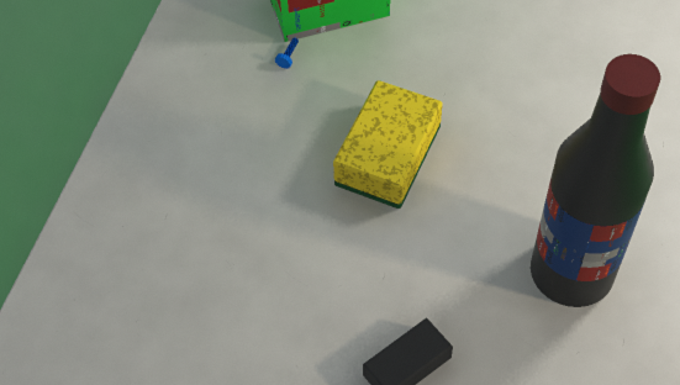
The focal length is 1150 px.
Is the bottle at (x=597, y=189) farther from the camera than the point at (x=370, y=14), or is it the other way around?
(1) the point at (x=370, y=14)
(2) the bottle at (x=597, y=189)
1
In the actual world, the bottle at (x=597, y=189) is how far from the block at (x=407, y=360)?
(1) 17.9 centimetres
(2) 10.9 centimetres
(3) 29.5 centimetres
1
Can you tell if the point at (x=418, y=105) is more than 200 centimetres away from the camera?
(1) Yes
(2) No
2
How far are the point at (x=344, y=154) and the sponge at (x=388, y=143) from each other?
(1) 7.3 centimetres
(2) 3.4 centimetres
2
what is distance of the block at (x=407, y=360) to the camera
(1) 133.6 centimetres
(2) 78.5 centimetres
2
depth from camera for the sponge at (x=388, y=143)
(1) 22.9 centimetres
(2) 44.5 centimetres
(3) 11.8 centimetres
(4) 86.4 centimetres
4
